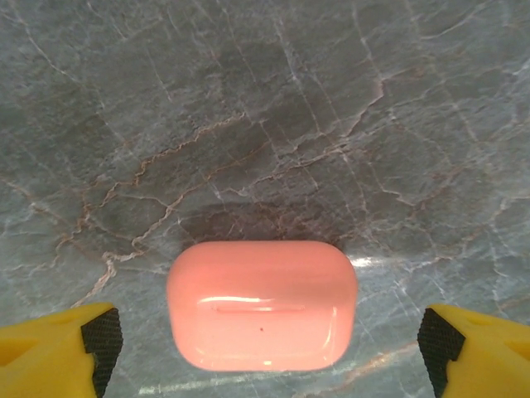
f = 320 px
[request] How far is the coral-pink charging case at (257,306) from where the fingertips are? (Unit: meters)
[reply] 0.005 meters.
